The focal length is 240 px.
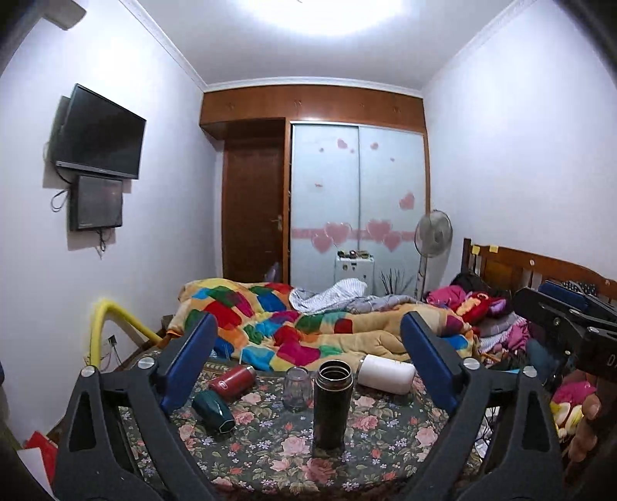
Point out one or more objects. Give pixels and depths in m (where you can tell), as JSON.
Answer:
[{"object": "open flask", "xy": [332, 409], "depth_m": 0.311}, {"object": "glass cup", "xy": [298, 388]}, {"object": "quilt", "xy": [308, 324], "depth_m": 1.038}]

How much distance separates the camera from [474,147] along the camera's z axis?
1.442 meters

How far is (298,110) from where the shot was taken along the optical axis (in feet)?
7.229

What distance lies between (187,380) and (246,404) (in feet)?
1.657

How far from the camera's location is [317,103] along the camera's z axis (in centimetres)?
219.2

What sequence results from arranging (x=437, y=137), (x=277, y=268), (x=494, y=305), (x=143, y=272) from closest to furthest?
1. (x=494, y=305)
2. (x=143, y=272)
3. (x=437, y=137)
4. (x=277, y=268)

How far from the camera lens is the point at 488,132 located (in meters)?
1.212

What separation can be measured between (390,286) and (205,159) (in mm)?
2581

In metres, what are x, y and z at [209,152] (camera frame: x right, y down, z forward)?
(-1.253, -1.207, 2.634)

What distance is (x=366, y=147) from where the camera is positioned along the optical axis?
2282mm

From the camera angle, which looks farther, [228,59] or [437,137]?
[437,137]

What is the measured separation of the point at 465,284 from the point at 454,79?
1.834 m

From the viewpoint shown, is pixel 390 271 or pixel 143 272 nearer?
pixel 143 272

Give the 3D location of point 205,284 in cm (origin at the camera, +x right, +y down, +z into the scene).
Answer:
(-54.2, 18.9, 115.5)

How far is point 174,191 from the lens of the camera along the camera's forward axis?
6.214ft

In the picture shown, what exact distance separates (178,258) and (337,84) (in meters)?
2.451

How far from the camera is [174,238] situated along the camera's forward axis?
1960 mm

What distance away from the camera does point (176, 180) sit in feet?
6.297
